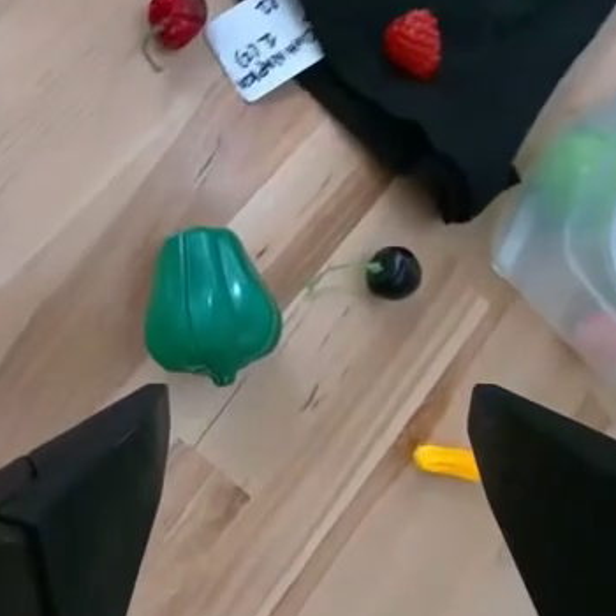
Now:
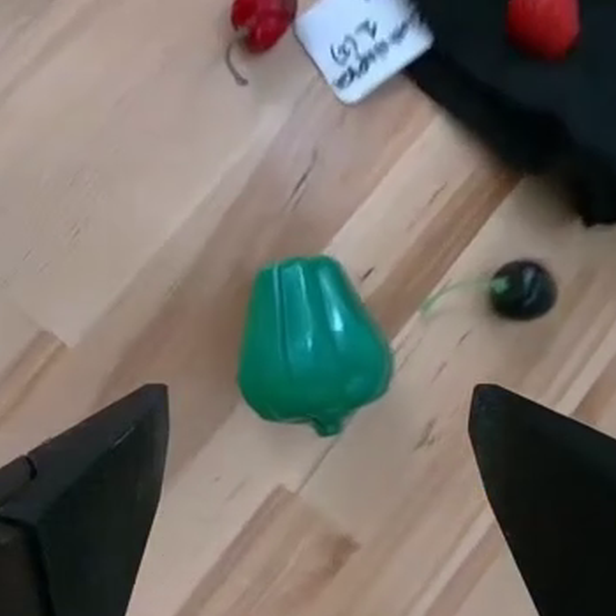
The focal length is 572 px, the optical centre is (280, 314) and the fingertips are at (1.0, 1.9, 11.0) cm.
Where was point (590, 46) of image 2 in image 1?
[449, 73]
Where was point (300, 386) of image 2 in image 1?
[199, 337]
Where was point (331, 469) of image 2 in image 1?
[226, 424]
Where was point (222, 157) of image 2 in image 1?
[137, 136]
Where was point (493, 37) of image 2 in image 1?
[373, 58]
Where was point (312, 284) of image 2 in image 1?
[214, 250]
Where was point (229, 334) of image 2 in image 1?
[138, 293]
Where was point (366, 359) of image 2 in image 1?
[259, 318]
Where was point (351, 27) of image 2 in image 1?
[254, 37]
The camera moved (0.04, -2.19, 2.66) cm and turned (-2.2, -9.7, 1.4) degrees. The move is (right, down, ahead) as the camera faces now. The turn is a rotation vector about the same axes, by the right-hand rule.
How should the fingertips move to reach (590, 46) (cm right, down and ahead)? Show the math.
In image 1: (449, 73)
Lens distortion: small
Corrected for the turn = (449, 73) rotated by (2.2, 9.7, -1.4) degrees = (558, 23)
Parallax in x = 558 − 590 = -32 px
Pixels from centre = 558 − 280 = 278 px
Depth = (focal length × move right − pixels from centre × move ahead) / parallax = (572 × 0.04 − 278 × 2.66) / (-32) = (22.88 − 739.48) / (-32) = -716.6 / (-32) = 22.4 cm
Right of the camera ≈ 12.3 cm
Down from the camera ≈ -10.6 cm
Offset = (right, down, depth) − fingertips = (12.3, -10.6, 22.4) − (1.0, 1.9, 11.0) = (11.3, -12.5, 11.4) cm
Between the fingers? no
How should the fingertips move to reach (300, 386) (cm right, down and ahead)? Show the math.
In image 1: (199, 337)
Lens distortion: small
Corrected for the turn = (199, 337) rotated by (2.2, 9.7, -1.4) degrees = (297, 316)
Parallax in y = 316 − 386 = -70 px
Pixels from centre = 316 − 314 = 2 px
Depth = (focal length × move down − pixels from centre × move ahead) / parallax = (572 × (-2.19) − 2 × 2.66) / (-70) = (-1252.68 − 5.32) / (-70) = -1258 / (-70) = 18.0 cm
Right of the camera = (x − centre x) × depth / focal length = (300 − 280) × 18.0 / 572 = 0.6 cm
Down from the camera = (y − centre y) × depth / focal length = (386 − 314) × 18.0 / 572 = 2.3 cm
Offset = (right, down, depth) − fingertips = (0.6, 2.3, 18.0) − (1.0, 1.9, 11.0) = (-0.4, 0.4, 7.0) cm
Between the fingers? no
